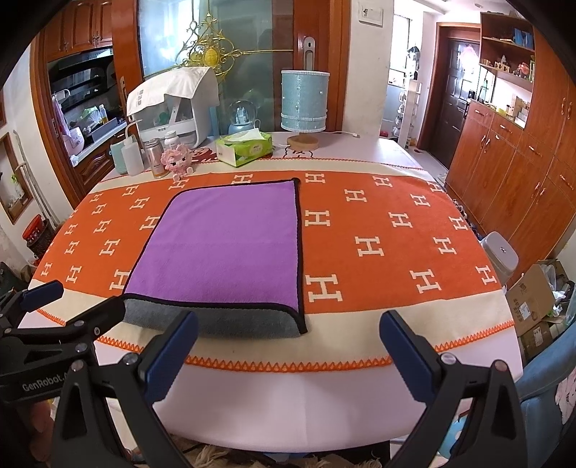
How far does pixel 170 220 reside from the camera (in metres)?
0.402

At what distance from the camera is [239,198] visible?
441mm

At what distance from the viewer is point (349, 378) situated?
221mm

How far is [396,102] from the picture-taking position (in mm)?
2405

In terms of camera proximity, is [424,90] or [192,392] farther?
[424,90]

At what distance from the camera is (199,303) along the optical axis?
267 millimetres

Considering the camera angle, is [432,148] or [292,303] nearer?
[292,303]

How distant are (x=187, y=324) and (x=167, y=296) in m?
0.230

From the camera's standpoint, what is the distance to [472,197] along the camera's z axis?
143.9 centimetres

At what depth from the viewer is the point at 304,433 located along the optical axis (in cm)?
17.7

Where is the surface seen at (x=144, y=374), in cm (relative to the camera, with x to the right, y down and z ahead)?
(-5.5, 4.9, 6.1)

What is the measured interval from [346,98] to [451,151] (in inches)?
100.63

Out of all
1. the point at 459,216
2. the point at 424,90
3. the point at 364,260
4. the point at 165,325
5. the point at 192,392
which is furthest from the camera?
the point at 424,90

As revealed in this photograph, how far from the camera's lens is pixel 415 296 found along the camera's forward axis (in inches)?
11.50

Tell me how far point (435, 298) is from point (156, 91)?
34.81 inches

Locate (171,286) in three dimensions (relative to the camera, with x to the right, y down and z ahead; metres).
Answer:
(-0.180, 0.059, 0.300)

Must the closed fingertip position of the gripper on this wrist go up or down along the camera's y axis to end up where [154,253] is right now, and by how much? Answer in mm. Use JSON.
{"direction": "up", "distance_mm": 26}

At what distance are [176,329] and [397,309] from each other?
28.7 cm

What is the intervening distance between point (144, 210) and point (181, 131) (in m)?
0.335

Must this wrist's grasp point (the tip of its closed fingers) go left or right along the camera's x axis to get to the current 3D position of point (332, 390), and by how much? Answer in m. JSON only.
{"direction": "right", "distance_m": 0.049}

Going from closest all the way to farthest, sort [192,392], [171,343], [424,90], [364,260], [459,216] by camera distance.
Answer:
[171,343] → [192,392] → [364,260] → [459,216] → [424,90]

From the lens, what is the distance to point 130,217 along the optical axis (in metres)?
0.423

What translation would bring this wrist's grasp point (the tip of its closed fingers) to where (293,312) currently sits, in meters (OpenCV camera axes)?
(0.004, 0.041, 0.127)

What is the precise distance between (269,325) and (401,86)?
11.558ft

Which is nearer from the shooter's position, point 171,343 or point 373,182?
point 171,343

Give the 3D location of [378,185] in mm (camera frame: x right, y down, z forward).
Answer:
(217, -150, 491)

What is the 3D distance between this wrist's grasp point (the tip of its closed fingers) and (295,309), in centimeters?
15.7
